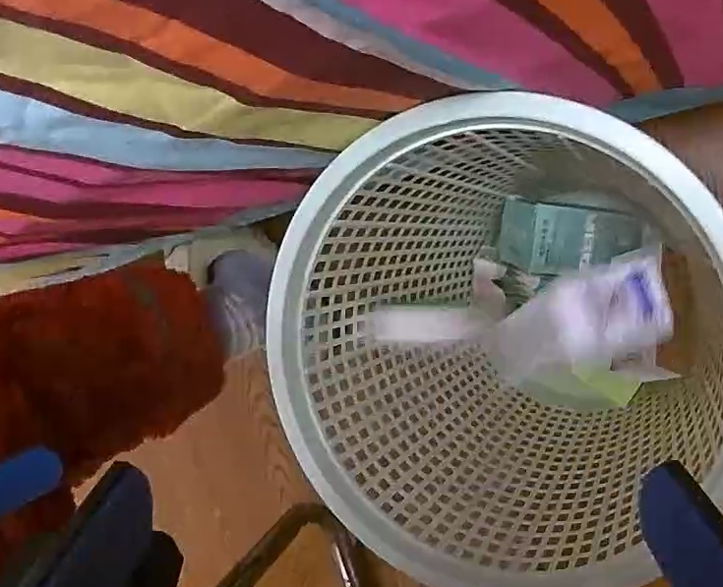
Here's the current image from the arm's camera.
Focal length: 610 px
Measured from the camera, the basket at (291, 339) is 0.33 meters away.
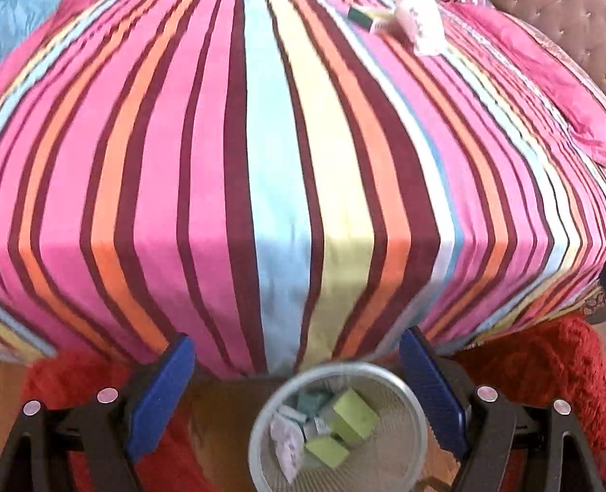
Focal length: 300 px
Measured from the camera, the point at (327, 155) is 0.18 meters away.
